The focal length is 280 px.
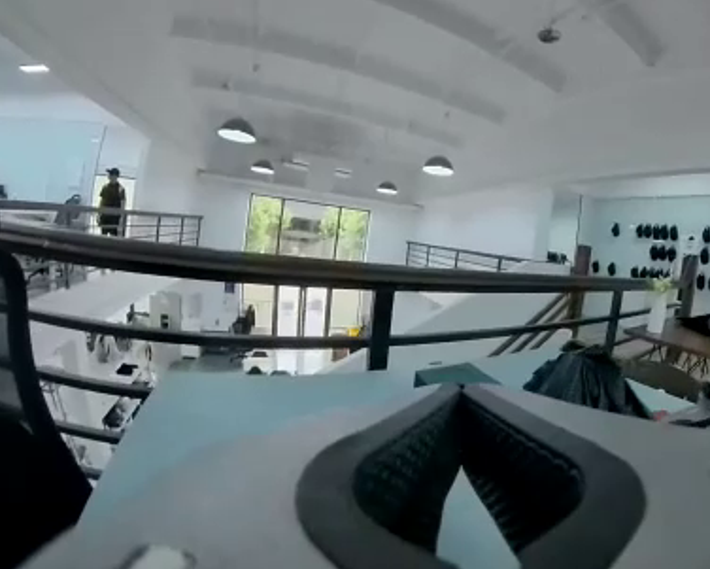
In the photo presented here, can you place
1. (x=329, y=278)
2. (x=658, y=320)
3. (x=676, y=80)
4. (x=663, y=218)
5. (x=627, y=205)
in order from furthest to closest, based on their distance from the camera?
(x=627, y=205) → (x=663, y=218) → (x=676, y=80) → (x=658, y=320) → (x=329, y=278)

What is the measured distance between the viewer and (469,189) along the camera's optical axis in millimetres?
5062

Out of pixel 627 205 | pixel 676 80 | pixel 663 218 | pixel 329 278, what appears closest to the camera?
pixel 329 278

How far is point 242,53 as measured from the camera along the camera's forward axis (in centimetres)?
356.0

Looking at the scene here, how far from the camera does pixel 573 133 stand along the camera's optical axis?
297.0 cm

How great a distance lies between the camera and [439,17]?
7.580 ft

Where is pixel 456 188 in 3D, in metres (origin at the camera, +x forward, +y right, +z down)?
(5.376, 2.007, -1.995)

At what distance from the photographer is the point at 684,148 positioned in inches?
61.68

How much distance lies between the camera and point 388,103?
4430 millimetres

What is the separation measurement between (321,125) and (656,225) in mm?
6507

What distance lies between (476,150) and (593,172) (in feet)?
8.39

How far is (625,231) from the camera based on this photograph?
3.37 meters

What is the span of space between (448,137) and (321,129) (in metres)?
2.59

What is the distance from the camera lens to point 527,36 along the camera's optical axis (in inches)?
84.68

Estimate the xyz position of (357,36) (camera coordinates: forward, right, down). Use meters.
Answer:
(3.062, -0.195, -3.232)

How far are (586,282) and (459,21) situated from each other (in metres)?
3.32

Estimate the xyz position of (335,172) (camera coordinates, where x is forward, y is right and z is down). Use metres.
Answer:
(6.051, -0.509, -2.382)

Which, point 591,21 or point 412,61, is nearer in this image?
point 591,21

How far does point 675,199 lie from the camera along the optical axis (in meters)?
2.49

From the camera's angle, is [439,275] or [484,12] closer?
[439,275]

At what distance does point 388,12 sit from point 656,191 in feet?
15.85

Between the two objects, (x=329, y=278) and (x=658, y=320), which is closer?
(x=329, y=278)

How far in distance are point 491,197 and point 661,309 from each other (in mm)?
4134
